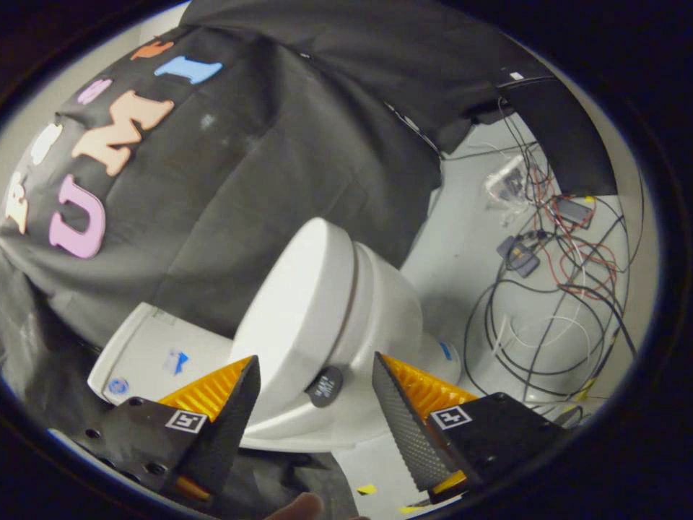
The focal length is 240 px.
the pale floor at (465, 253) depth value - 54.2 centimetres
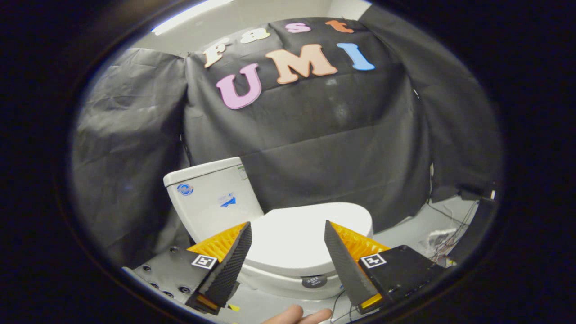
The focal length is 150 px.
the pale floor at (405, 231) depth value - 49.4 centimetres
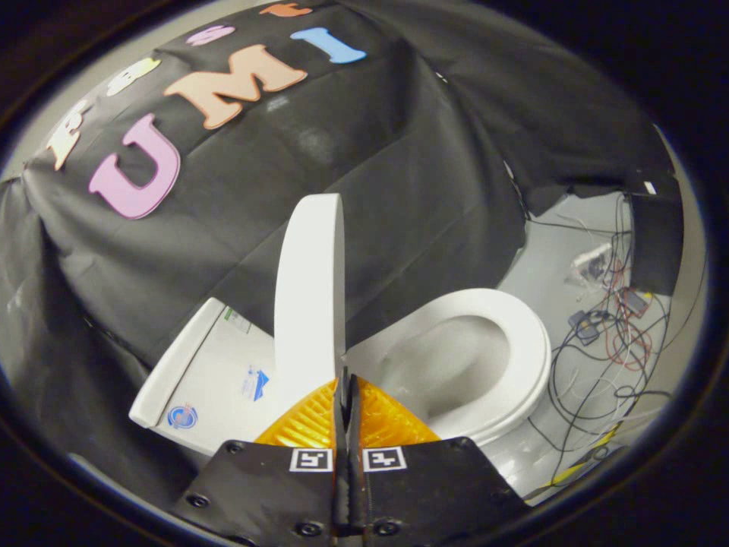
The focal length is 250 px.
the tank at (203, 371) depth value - 28.2 centimetres
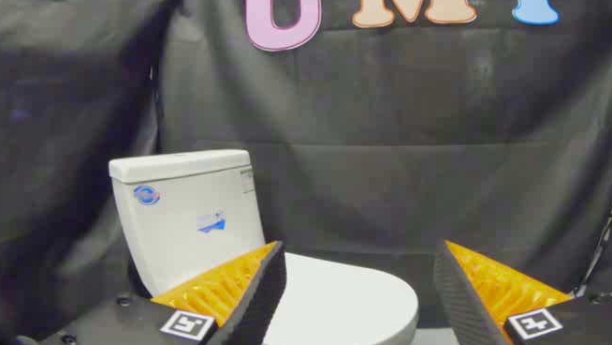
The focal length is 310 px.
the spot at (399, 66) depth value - 73.9 centimetres
